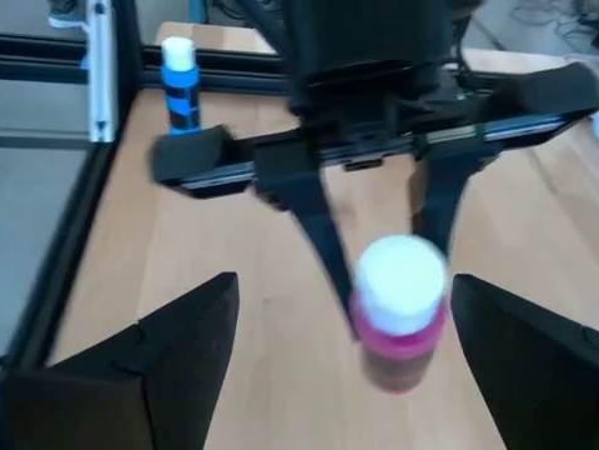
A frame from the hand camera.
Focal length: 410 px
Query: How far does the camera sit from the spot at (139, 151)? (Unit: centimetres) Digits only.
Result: 42
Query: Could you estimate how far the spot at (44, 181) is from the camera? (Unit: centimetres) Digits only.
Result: 147
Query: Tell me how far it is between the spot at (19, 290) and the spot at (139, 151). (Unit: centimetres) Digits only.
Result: 102
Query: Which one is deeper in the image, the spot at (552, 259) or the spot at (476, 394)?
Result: spot at (552, 259)
